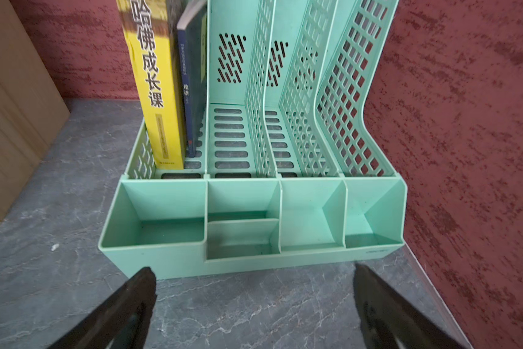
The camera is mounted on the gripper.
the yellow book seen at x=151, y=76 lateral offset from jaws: Left 106mm
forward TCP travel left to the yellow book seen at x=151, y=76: 167mm
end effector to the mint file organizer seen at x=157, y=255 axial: 66mm
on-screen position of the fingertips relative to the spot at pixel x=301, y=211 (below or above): Below
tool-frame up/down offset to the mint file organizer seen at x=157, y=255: Down 63mm
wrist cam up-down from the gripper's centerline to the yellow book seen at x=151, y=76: Up 66mm
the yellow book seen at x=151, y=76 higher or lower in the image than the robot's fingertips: Higher
